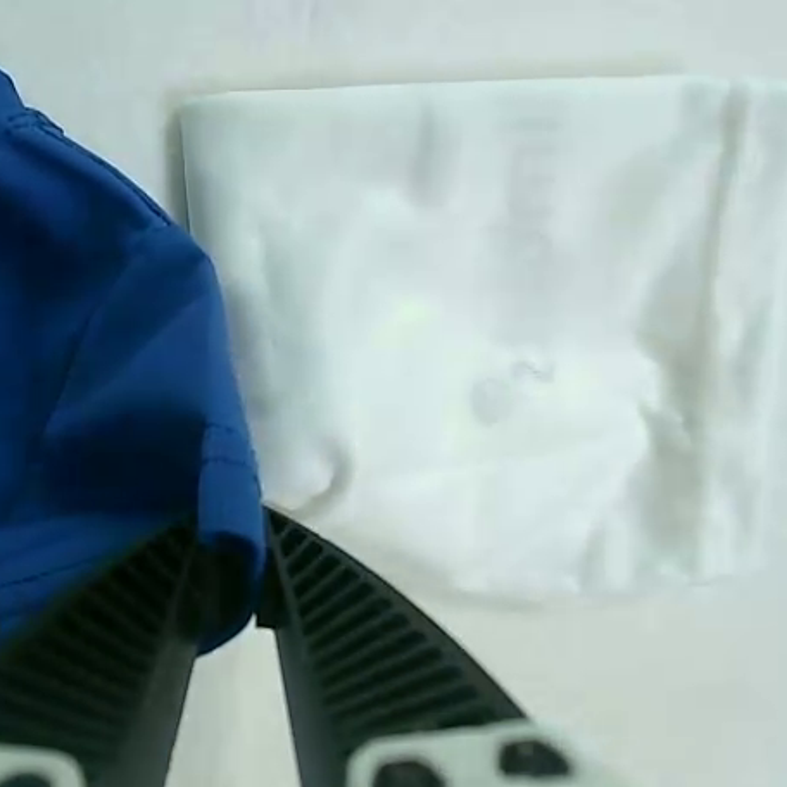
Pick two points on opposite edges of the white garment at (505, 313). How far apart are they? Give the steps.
Physical size ≈ 13.9 cm
Endpoints: (499, 83), (514, 594)
Size in the image = √((514 − 499)² + (594 − 83)²) = 511 px
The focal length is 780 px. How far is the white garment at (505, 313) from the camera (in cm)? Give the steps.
Distance from the camera = focal length × physical size / size in the image = 780 × 13.9 / 511 = 21.2 cm
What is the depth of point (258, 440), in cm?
19.5
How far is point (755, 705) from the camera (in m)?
0.248
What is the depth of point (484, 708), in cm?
8.7
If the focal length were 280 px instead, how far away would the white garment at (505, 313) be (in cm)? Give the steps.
Distance from the camera = focal length × physical size / size in the image = 280 × 13.9 / 511 = 7.6 cm
